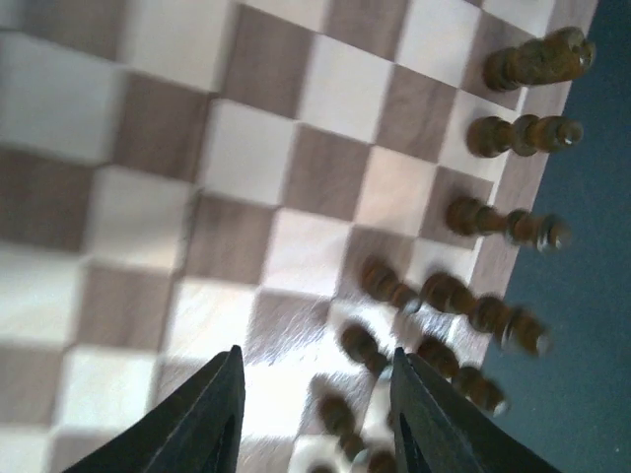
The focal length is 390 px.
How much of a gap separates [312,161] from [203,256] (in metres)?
0.050

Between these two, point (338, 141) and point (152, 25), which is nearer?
point (152, 25)

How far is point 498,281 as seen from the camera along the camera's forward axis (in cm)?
17.6

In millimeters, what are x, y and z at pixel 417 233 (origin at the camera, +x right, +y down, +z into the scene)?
(41, -2, 157)

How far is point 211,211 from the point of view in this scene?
0.131 metres

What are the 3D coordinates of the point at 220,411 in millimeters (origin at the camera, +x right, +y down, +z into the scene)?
(-18, 32, 72)

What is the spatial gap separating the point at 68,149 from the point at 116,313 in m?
0.054

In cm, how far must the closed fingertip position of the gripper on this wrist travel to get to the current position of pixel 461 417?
4.1

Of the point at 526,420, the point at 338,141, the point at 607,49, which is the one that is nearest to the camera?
the point at 338,141

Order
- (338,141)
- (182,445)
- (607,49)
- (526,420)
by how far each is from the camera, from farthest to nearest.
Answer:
(526,420) > (607,49) > (338,141) > (182,445)

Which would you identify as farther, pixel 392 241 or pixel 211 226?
pixel 392 241

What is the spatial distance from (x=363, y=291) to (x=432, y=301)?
1.18 inches

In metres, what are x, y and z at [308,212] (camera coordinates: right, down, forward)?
(-0.003, -0.010, 0.141)

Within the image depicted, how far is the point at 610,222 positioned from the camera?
0.736 feet

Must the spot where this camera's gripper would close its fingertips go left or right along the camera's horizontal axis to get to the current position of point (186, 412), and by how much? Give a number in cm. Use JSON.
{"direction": "left", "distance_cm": 2.1}

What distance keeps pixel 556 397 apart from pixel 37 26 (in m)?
0.308

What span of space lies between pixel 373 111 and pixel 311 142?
26mm

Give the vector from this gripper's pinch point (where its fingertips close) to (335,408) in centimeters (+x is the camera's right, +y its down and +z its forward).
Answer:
(0.7, 3.6, 6.2)

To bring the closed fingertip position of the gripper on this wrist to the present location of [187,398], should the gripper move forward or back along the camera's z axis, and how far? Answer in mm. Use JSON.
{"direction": "back", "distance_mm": 29}

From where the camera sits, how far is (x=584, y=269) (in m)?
0.225

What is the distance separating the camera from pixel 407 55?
0.141 metres

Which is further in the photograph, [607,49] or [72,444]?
[607,49]

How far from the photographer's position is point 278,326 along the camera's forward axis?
0.482ft

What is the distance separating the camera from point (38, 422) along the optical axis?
0.419 ft

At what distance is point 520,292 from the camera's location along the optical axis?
214 millimetres

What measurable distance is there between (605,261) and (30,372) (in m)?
0.288

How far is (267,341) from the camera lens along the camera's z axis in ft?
0.481
